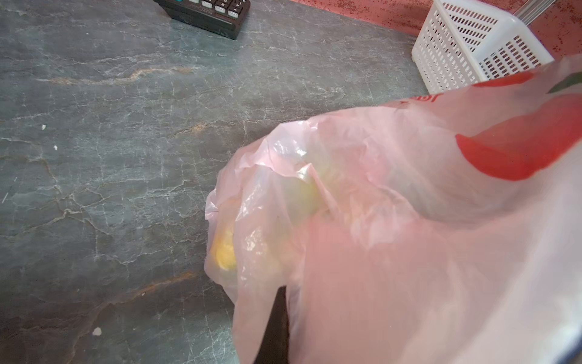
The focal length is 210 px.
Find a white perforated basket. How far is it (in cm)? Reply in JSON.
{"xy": [476, 44], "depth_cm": 50.2}
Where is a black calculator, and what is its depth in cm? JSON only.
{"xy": [217, 15], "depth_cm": 33.0}
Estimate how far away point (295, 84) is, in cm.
35.4
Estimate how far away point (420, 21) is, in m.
0.535
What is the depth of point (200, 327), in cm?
19.3
